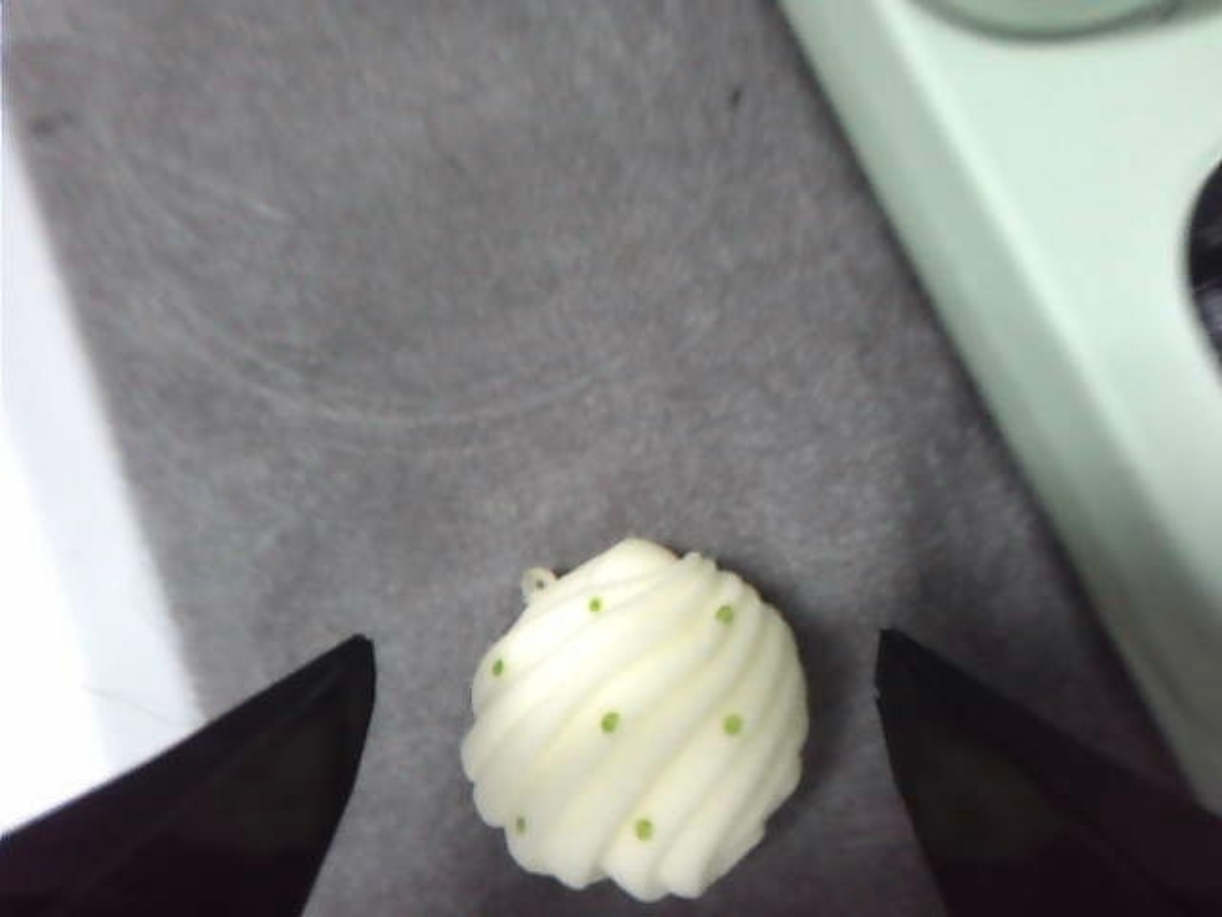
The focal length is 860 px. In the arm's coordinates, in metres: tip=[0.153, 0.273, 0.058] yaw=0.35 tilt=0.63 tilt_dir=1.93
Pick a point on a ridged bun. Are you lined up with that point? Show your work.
Ridged bun: pixel (640, 717)
Spot straight below the gripper: (632, 663)
Gap right in the image ~ 0.000 m
Gap up in the image ~ -0.008 m
Image right, in the arm's axes = (cos(yaw), sin(yaw)) = (cos(0.35), sin(0.35)) = (0.939, 0.343)
Image up, in the arm's axes = (-sin(yaw), cos(yaw)) = (-0.343, 0.939)
Move = gap right * image right + gap up * image up = 0.000 * (0.939, 0.343) + (-0.008) * (-0.343, 0.939) = (0.003, -0.008) m
Target = tip + move = (0.153, 0.273) + (0.003, -0.008) = (0.156, 0.265) m
Distance to move = sqrt(0.003**2 + (-0.008)**2) = 0.009 m
Lined up (within 0.02 m)? 0.009 < 0.02, so yes
